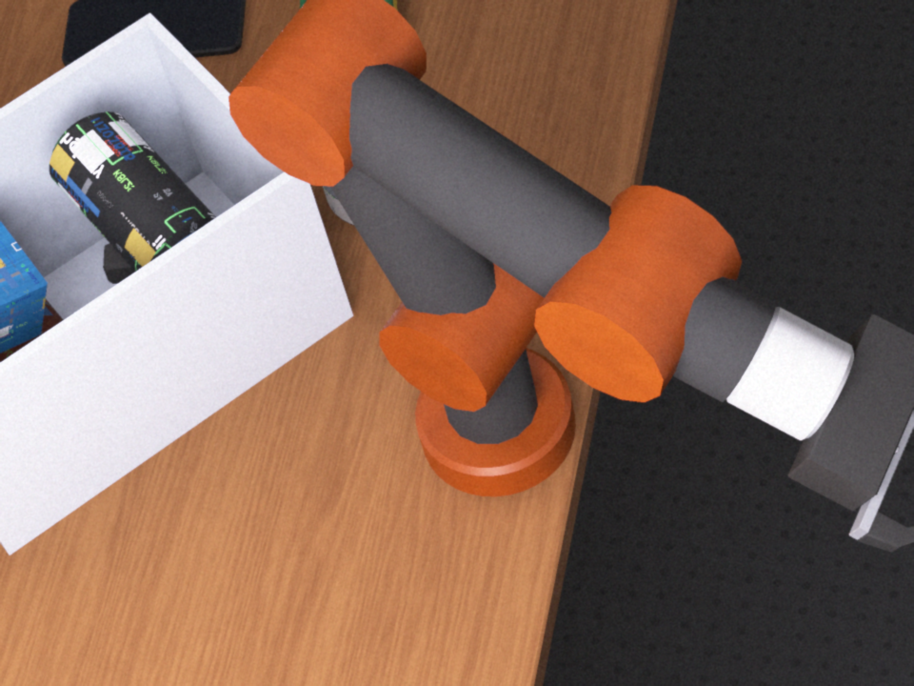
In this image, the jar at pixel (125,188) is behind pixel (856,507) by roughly 1 ft.
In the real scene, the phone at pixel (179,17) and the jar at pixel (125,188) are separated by 1 ft, point to point.
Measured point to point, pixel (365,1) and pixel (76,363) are 1 ft apart.
